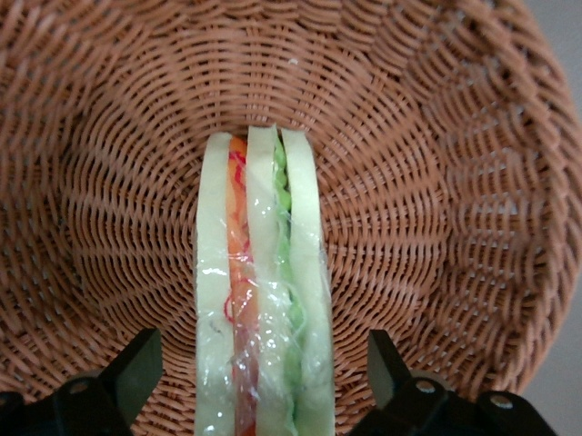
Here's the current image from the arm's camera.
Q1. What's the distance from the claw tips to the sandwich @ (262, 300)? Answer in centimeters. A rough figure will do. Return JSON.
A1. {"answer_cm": 4}

